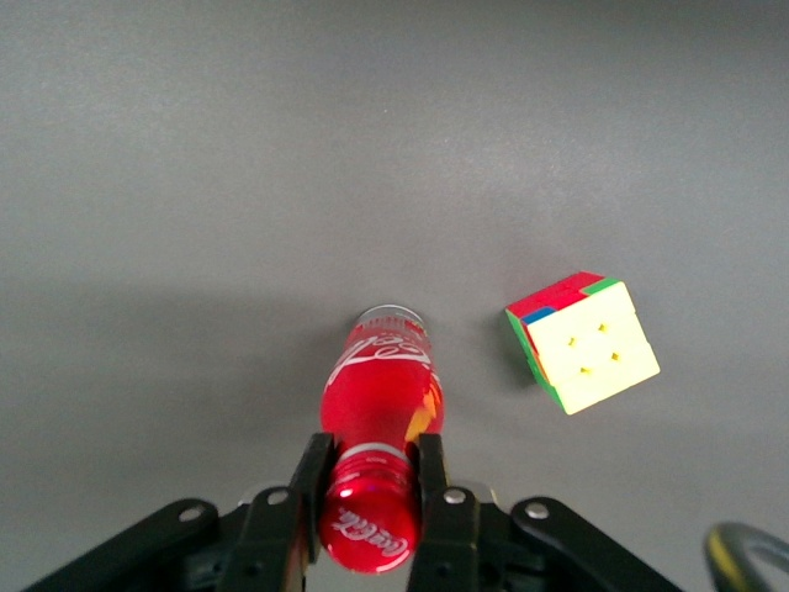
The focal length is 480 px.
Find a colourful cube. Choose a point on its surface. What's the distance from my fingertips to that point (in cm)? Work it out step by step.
Where the fingertips would meet: at (370, 460), depth ≈ 15.5 cm
Colourful cube: at (580, 332), depth ≈ 25.0 cm
Forward = object depth - fingertip depth = 25.0 - 15.5 = 9.5 cm
Right of the fingertips ≈ 10.5 cm
Down from the fingertips ≈ -3.5 cm
Straight-line distance = √(forward² + right² + down²) = √(9.5² + 10.5² + (-3.5)²) = 14.6 cm
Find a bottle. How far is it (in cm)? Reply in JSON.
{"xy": [382, 395], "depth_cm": 16.2}
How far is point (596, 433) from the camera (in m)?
0.312
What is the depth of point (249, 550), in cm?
8.7
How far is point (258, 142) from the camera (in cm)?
27.8
